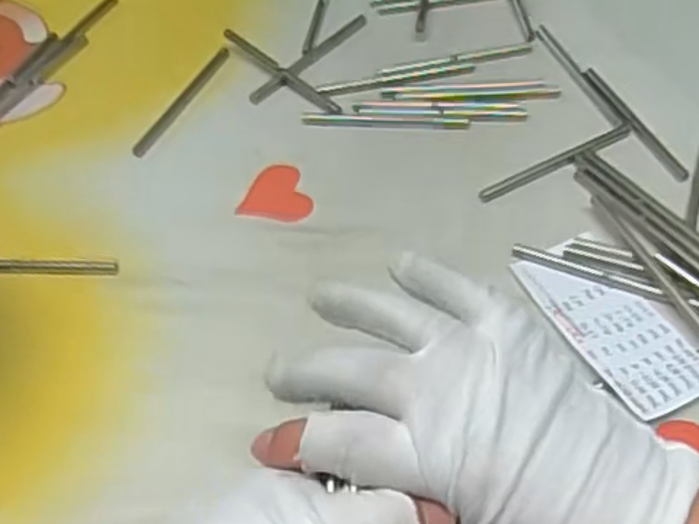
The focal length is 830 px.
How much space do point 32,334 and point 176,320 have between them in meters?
0.07

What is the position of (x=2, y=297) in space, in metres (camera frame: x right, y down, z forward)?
(-0.169, 0.018, 0.418)

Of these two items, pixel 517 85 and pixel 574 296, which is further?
pixel 517 85

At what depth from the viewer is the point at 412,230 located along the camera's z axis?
0.42 metres

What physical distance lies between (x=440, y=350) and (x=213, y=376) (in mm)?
138

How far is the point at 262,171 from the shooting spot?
0.45 m

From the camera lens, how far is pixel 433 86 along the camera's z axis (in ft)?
1.57

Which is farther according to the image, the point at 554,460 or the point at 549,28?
the point at 549,28

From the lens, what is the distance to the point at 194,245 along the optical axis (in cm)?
42.7

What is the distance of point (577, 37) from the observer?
0.49m

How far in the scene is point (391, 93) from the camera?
0.48 meters

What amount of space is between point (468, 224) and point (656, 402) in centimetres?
13.0

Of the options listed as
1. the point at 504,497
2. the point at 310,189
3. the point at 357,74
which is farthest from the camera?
the point at 357,74

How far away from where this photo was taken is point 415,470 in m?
0.26

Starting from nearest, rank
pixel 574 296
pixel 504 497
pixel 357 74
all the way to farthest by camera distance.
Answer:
pixel 504 497 < pixel 574 296 < pixel 357 74

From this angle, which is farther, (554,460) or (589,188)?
(589,188)

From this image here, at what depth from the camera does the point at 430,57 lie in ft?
1.63

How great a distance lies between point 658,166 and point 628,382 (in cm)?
13.5

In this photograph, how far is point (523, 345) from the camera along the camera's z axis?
282 millimetres

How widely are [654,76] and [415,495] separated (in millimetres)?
313

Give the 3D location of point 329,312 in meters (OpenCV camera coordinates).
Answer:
(-0.007, 0.018, 0.301)

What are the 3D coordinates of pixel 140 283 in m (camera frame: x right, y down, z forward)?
(-0.102, 0.011, 0.414)

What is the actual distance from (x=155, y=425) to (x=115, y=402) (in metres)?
0.02
